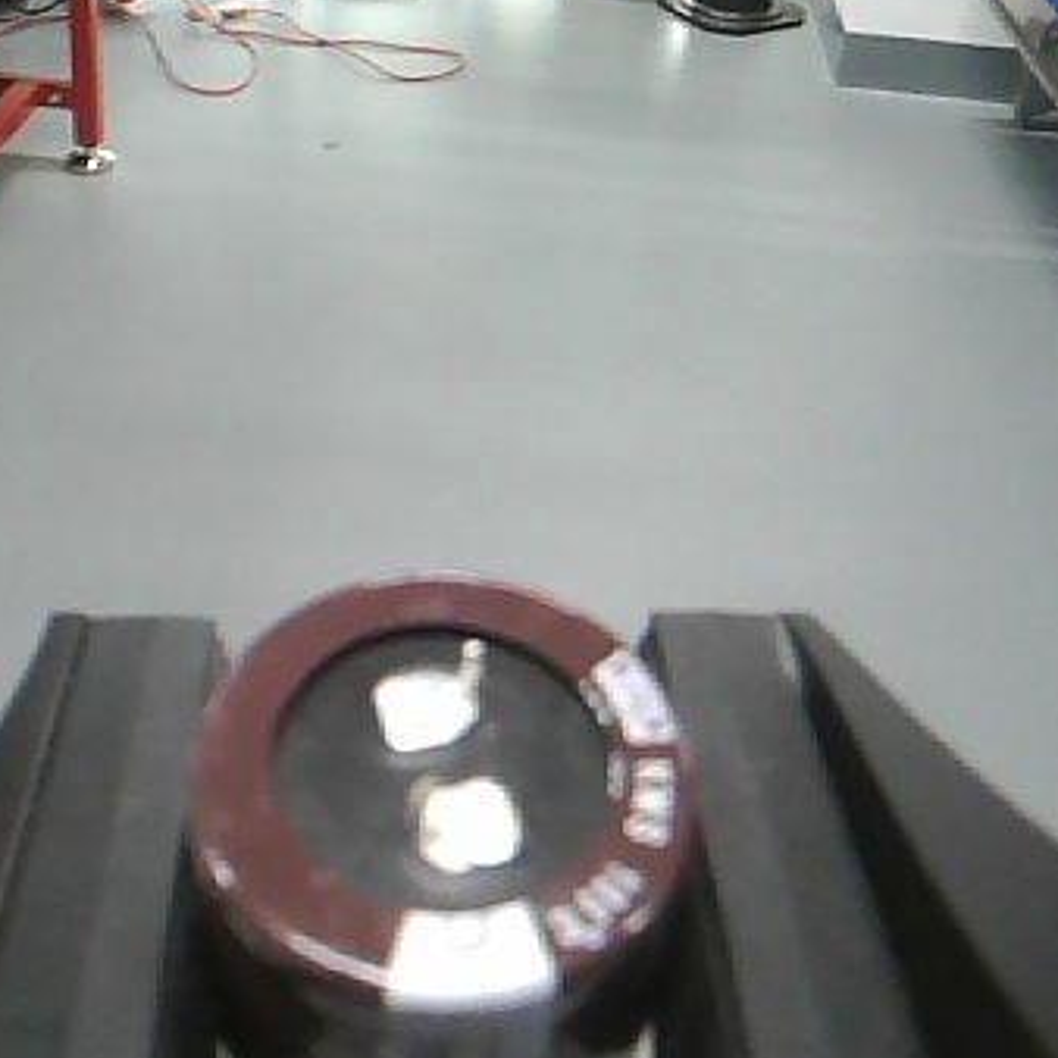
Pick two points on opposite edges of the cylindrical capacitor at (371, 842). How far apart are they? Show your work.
True size ≈ 2.9 cm
Endpoints: (195, 842), (690, 842)
Size in the image = 690 − 195 = 495 px
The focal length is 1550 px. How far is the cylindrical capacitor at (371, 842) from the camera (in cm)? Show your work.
Depth = focal length × true size ÷ size in the image = 1550 × 2.9 ÷ 495 = 9.1 cm
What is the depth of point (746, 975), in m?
0.087
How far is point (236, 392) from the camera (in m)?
2.036
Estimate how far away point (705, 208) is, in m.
2.563
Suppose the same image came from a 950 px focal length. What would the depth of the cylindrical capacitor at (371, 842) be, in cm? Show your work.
Depth = focal length × true size ÷ size in the image = 950 × 2.9 ÷ 495 = 5.6 cm
